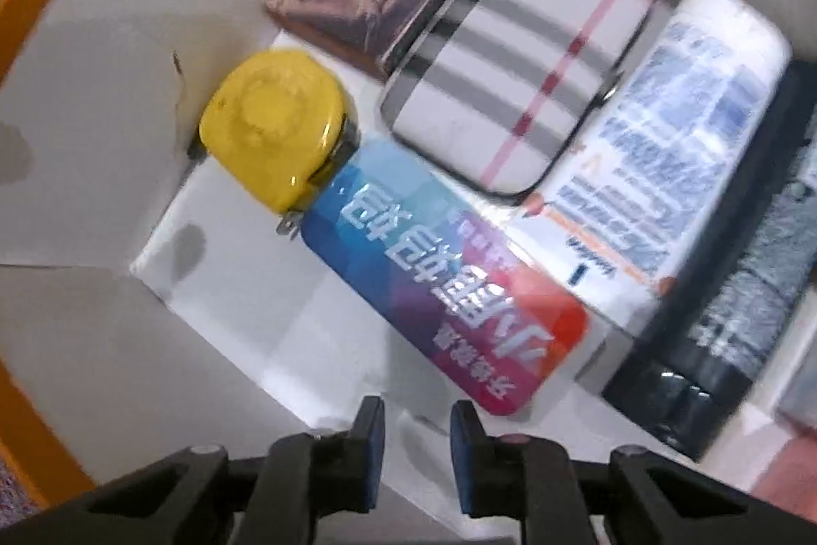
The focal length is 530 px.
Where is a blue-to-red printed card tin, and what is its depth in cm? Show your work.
Pixel: (449, 291)
Opposite edges: (335, 176), (550, 374)
Span in pixels = sqrt((550 - 335)^2 + (374 - 176)^2) = 292 px
Physical span ≈ 9.9 cm
Depth = focal length * physical span / span in pixels = 530 * 9.9 / 292 = 18.0 cm
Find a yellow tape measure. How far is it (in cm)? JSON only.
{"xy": [274, 126], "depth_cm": 17.7}
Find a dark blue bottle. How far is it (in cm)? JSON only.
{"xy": [763, 262], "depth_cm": 13.7}
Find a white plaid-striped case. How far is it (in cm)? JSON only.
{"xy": [520, 48], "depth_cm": 16.1}
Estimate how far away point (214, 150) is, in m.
0.184
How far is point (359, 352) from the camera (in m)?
0.195
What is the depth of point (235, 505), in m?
0.081
